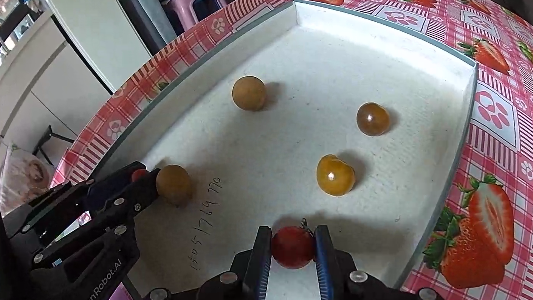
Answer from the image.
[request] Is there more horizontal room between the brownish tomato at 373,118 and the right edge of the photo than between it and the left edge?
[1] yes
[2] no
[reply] 2
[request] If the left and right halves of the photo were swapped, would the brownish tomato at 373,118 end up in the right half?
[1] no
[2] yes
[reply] 1
